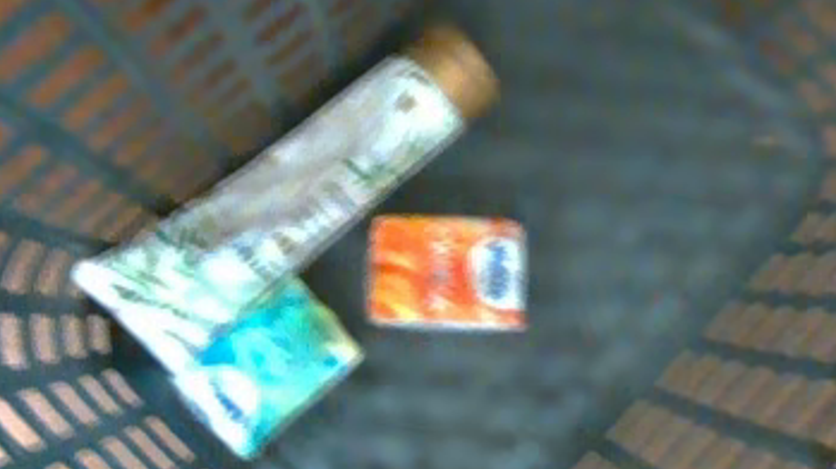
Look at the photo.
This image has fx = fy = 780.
The physical width of the orange carton seen at (446, 271) comes out to 81mm.
From the lens, the tube seen at (298, 171) is about 368mm away.
From the orange carton seen at (446, 271) to the teal packet seen at (274, 355) it is 93mm.
